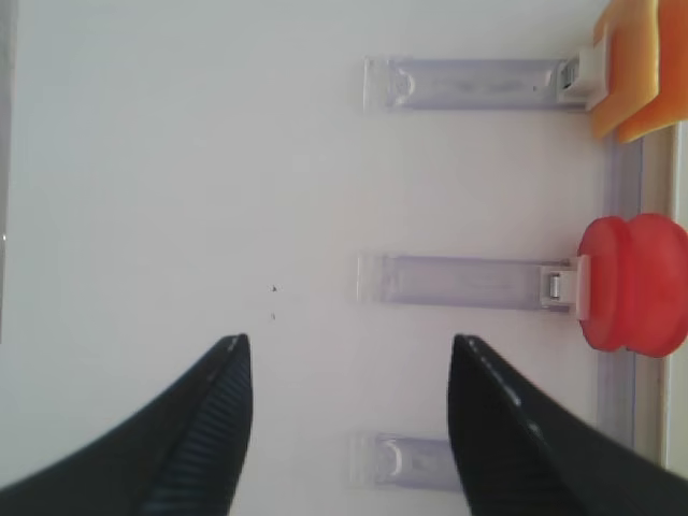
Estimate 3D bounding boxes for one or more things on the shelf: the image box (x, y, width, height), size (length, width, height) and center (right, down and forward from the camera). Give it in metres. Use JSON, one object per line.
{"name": "red round plastic object", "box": [578, 217, 58, 135], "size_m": [0.074, 0.017, 0.078], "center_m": [0.153, 0.014, 0.326]}

